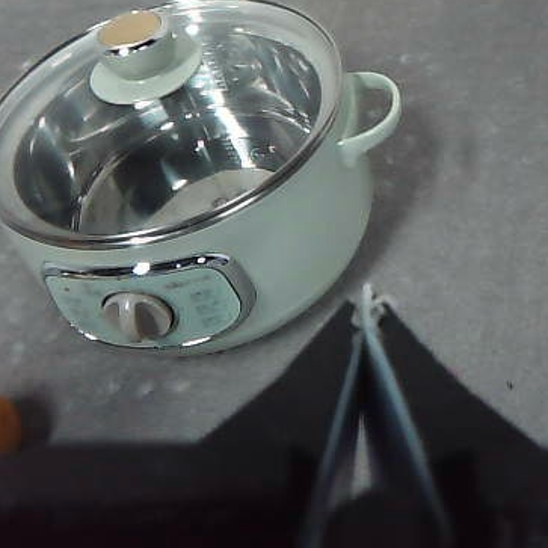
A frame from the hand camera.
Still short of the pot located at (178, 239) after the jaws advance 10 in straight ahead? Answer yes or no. No
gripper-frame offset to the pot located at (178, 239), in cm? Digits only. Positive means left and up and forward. +10.3, -8.7, +21.4
